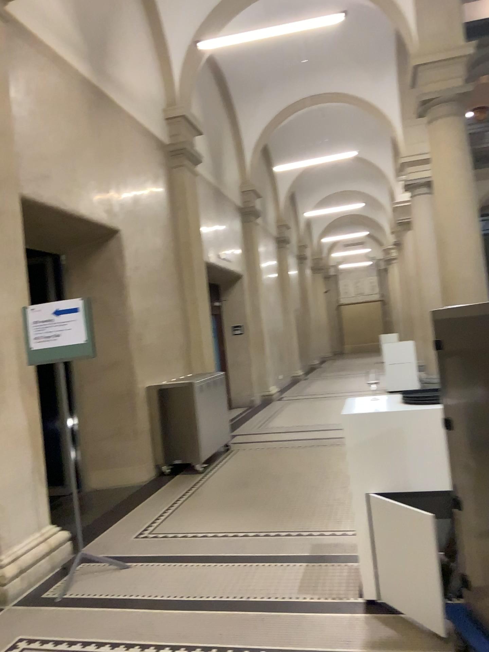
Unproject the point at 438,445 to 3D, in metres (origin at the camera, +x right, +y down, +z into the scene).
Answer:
(0.96, 0.60, 2.70)

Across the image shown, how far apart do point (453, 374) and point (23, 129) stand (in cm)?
383

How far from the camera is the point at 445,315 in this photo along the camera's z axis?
2.13 m

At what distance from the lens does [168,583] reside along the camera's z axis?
328cm

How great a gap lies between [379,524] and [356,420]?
1.72ft

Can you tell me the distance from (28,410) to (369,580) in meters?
2.45

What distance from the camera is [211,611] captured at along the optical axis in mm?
2900

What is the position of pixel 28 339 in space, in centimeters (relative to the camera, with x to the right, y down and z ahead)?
(-149, 10, 373)

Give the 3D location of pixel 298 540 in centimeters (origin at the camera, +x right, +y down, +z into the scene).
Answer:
(36, 148, 373)

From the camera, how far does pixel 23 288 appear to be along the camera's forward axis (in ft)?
12.7

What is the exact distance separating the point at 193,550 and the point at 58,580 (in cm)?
88

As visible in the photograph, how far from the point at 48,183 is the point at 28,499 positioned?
249 centimetres

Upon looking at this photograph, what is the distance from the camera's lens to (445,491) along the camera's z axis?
2664 millimetres

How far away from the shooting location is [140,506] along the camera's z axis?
4.81 m

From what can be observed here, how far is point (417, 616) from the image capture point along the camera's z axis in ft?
8.37

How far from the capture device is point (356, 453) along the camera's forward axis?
2.80m

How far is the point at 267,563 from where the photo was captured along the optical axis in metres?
3.42
